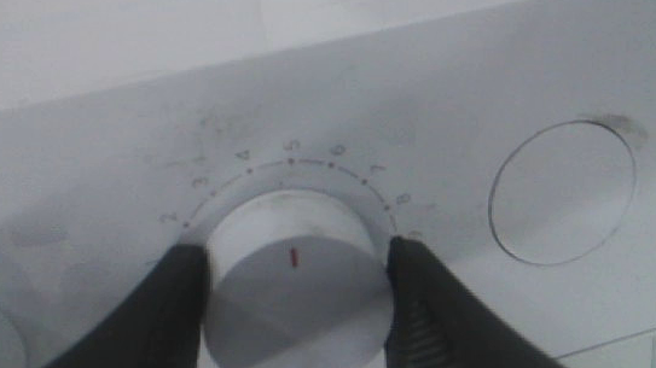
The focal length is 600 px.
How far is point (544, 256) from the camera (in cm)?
14.1
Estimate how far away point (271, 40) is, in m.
0.120
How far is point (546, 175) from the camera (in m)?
0.133
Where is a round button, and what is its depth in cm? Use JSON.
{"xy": [561, 194], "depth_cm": 13.6}
